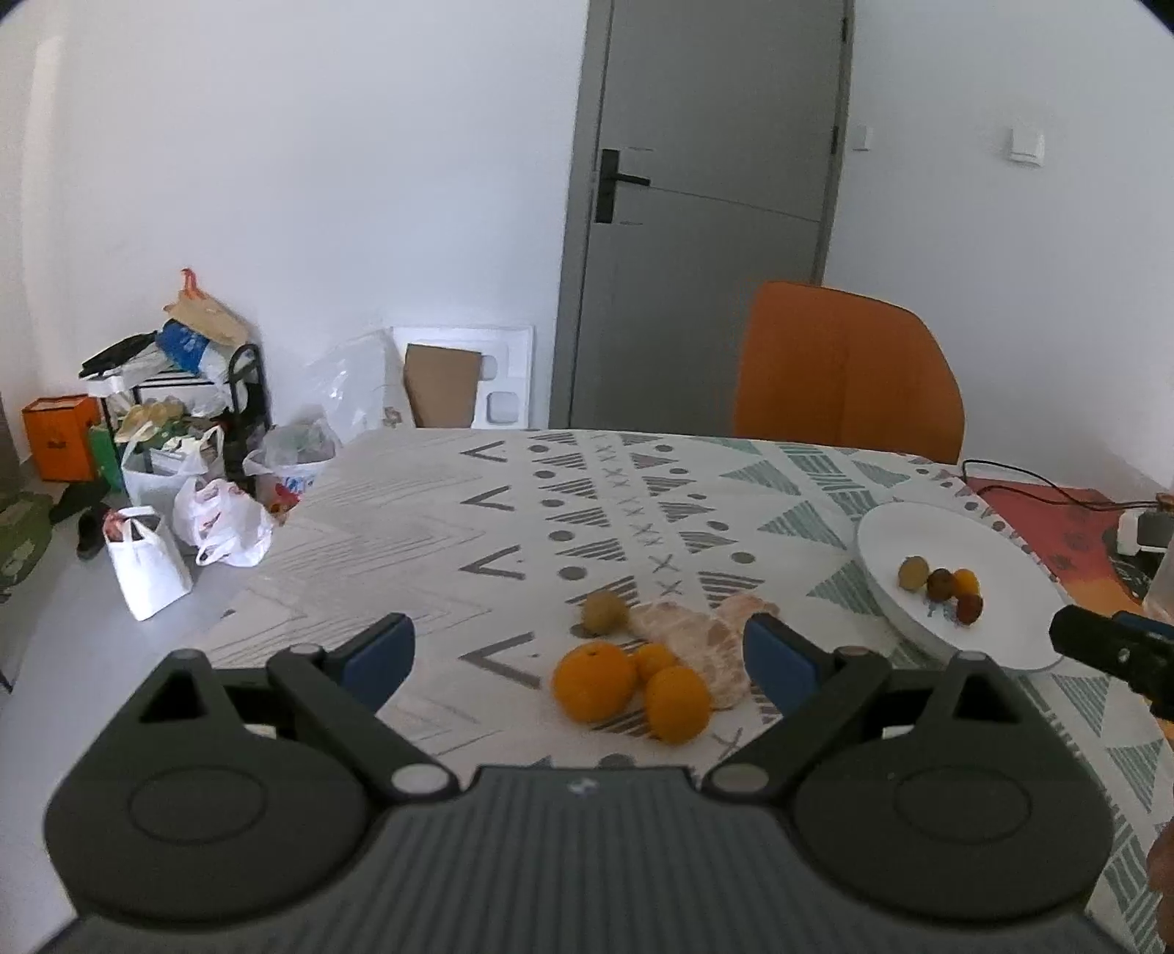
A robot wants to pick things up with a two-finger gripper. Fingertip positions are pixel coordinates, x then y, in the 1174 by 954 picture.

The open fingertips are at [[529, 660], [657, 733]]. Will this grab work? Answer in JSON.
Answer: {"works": false, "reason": "blocked"}

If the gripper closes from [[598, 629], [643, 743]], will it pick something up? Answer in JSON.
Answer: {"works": false, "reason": "blocked"}

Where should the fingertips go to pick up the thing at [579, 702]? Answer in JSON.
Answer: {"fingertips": [[575, 644], [606, 747]]}

